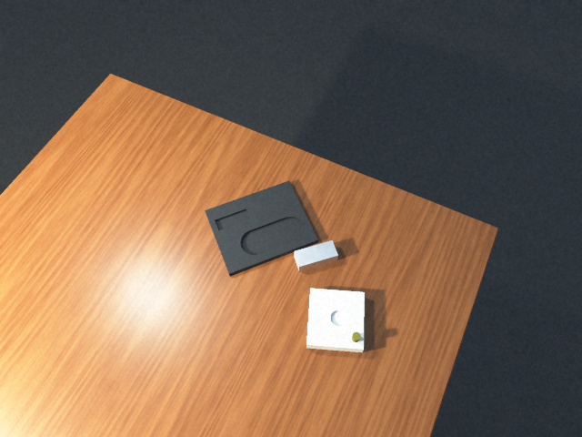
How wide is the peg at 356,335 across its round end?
about 1.2 cm
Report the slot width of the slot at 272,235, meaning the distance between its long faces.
about 4.5 cm
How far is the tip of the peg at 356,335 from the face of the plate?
about 1.3 cm
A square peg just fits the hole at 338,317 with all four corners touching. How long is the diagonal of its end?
about 2.4 cm
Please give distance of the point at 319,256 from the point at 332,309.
about 8.6 cm
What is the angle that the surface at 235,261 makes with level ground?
about 0 deg
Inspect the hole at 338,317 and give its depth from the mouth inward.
about 0.4 cm
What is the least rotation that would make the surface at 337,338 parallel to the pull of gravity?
about 90 deg
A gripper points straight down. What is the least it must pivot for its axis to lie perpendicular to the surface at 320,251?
about 0 deg
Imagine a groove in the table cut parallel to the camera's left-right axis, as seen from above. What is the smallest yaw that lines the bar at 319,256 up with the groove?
about 17 deg
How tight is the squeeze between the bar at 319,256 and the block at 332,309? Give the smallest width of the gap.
about 3.7 cm
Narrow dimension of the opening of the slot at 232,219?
about 2.1 cm
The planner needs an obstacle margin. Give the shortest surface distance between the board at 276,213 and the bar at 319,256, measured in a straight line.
about 0.7 cm
